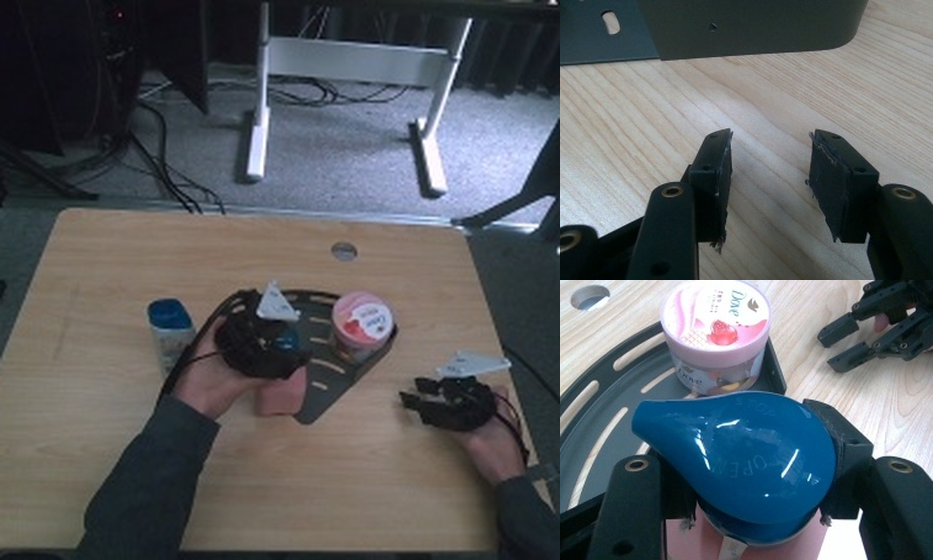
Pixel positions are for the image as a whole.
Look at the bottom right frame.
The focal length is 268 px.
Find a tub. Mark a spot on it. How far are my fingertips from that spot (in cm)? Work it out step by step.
Where the fingertips would meet: at (750, 429), depth ≈ 11.4 cm
Tub: at (715, 329), depth ≈ 21.8 cm
Forward = object depth - fingertip depth = 21.8 - 11.4 = 10.4 cm
Right of the fingertips ≈ -1.9 cm
Down from the fingertips ≈ -7.4 cm
Total distance = √(forward² + right² + down²) = √(10.4² + (-1.9)² + (-7.4)²) = 12.9 cm
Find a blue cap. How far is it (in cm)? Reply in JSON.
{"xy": [744, 462], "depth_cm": 6.8}
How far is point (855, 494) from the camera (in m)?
0.080
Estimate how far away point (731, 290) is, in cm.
24.3
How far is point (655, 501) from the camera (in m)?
0.060
